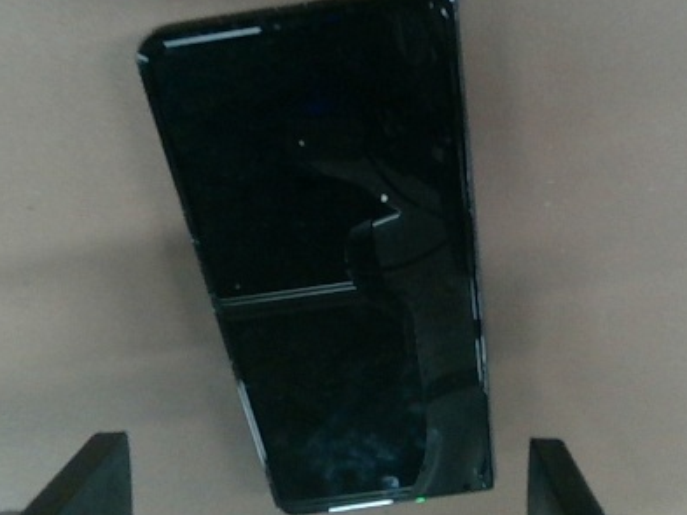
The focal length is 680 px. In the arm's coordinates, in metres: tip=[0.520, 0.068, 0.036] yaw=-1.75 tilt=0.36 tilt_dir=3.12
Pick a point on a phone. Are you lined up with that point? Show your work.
Phone: at (319, 243)
Where the gripper would land: (334, 378)
Error right in the image ≈ -0.002 m
Error up in the image ≈ 0.043 m
Image right, in the arm's axes = (cos(yaw), sin(yaw)) = (cos(-1.75), sin(-1.75)) = (-0.178, -0.984)
Image up, in the arm's axes = (-sin(yaw), cos(yaw)) = (0.984, -0.178)
Move = error right × image right + error up × image up = -0.002 × (-0.178, -0.984) + 0.043 × (0.984, -0.178) = (0.043, -0.006) m
New position = tip + move = (0.520, 0.068) + (0.043, -0.006) = (0.563, 0.062) m
Length of the move = √(0.043² + (-0.006)²) = 0.043 m
Lined up (within 0.02 m)? 0.043 ≥ 0.02, so no
